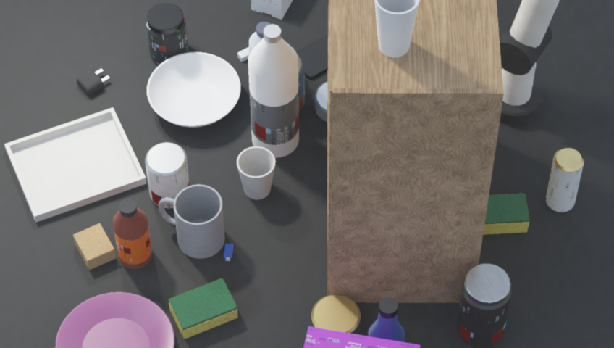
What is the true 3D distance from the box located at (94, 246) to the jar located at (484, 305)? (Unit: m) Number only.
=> 0.70
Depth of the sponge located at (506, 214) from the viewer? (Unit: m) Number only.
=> 3.04
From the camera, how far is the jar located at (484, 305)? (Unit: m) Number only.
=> 2.81
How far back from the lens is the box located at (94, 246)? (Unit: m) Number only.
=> 3.01
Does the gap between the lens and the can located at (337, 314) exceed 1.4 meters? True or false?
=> true
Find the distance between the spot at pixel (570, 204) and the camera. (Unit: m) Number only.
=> 3.07
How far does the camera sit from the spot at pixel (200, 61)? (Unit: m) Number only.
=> 3.25
